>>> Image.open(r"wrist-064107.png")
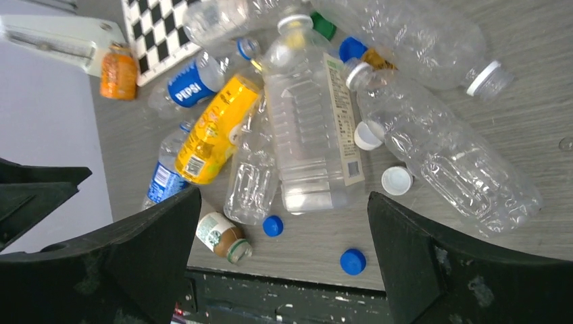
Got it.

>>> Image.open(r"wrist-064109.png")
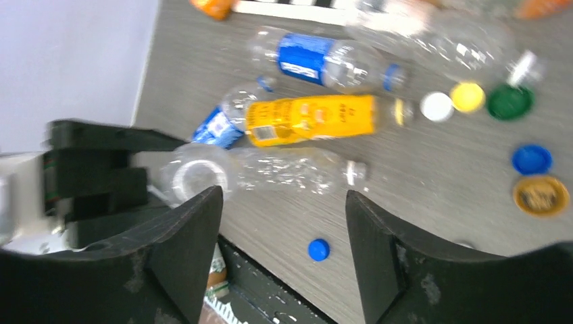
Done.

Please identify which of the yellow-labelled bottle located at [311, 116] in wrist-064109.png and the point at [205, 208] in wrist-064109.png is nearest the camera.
the point at [205, 208] in wrist-064109.png
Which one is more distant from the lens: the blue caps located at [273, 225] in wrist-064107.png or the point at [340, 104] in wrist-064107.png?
the blue caps located at [273, 225] in wrist-064107.png
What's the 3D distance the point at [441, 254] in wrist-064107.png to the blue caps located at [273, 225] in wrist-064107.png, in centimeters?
36.3 centimeters
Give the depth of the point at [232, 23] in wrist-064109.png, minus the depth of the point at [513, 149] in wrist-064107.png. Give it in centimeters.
26.0 centimeters
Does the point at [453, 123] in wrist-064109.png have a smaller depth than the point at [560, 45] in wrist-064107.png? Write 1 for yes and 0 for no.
0
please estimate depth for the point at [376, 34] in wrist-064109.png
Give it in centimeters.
33.2 centimeters
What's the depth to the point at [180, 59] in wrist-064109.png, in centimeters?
60.6 centimeters
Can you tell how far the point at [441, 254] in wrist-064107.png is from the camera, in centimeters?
7.6 centimeters
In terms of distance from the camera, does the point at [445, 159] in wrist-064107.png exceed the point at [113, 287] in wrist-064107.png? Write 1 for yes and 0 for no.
1
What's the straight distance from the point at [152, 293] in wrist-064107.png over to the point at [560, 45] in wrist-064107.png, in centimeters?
33.6 centimeters
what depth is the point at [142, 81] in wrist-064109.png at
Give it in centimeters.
68.6 centimeters
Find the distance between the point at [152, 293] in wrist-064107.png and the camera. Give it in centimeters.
9.9 centimeters
